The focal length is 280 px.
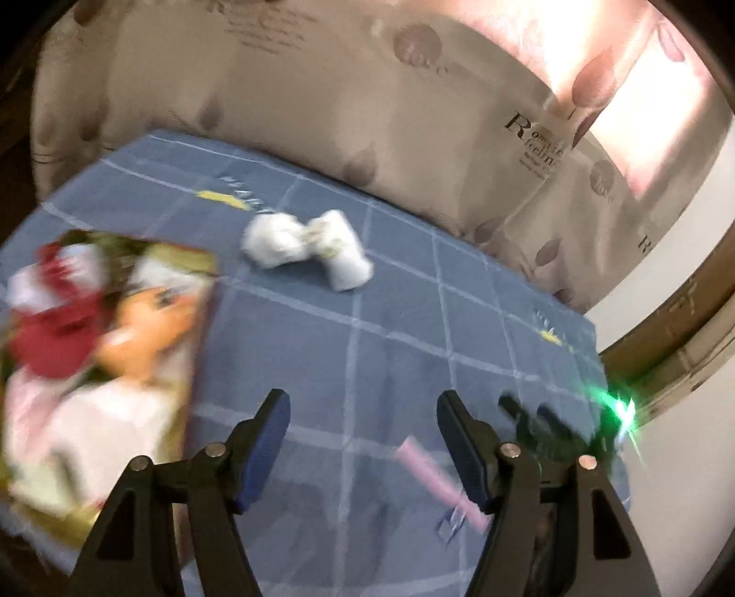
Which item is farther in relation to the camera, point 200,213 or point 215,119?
point 215,119

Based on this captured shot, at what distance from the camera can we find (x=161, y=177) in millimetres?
284

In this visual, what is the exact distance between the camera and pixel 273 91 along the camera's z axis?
303 millimetres

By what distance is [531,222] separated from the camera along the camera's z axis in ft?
1.564

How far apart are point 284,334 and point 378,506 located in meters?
0.165

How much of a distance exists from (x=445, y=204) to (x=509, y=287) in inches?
8.19

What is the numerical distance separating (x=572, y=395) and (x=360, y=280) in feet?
1.468

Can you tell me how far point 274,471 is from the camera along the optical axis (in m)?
0.170

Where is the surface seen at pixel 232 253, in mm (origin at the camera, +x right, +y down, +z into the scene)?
(-137, -67, 269)

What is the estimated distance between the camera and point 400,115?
0.341 m

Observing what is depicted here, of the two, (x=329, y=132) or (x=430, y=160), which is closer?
(x=329, y=132)

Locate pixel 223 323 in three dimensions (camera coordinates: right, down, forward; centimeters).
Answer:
(-12.0, 0.5, 22.2)

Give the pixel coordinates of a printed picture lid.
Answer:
(105, 349)

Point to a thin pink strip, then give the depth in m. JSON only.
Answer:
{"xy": [438, 477], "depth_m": 0.218}

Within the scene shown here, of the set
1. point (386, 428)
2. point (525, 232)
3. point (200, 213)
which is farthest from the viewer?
point (525, 232)

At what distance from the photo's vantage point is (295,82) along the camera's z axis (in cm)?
29.0

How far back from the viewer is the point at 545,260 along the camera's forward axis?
54.5cm

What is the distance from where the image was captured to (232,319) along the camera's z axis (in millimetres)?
229

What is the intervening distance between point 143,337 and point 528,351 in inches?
19.45
